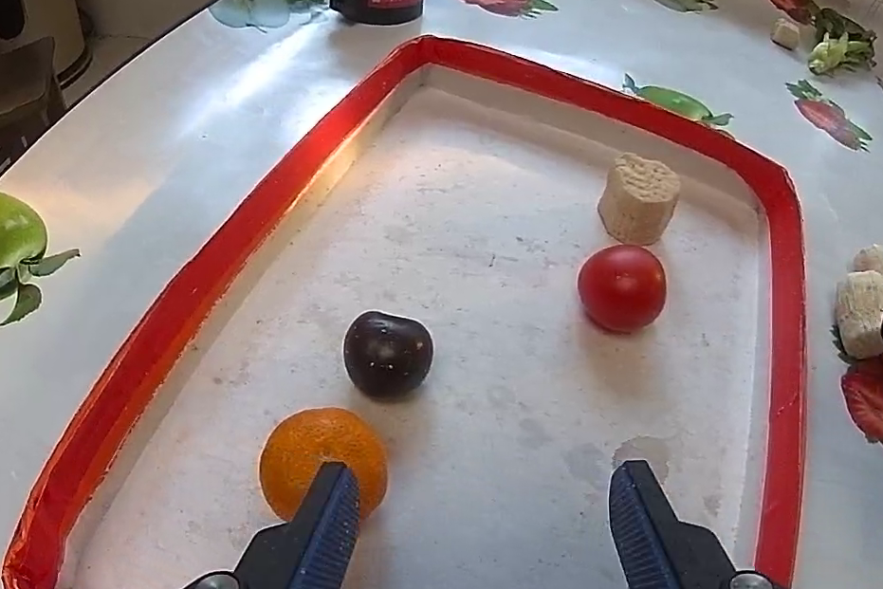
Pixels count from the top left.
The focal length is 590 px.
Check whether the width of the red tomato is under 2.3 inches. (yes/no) Yes
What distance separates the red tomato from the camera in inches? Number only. 7.9
